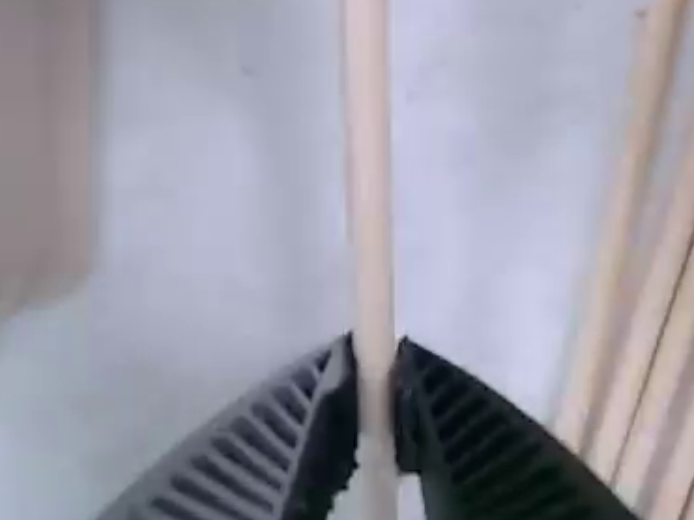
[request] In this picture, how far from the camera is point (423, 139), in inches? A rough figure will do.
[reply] 6 in
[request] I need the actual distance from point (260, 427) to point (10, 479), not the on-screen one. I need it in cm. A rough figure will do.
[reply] 12 cm
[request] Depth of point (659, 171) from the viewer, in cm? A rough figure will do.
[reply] 15 cm
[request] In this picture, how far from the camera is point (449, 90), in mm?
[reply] 151 mm
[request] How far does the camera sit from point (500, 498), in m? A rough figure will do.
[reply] 0.10 m
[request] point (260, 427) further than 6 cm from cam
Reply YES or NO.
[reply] YES
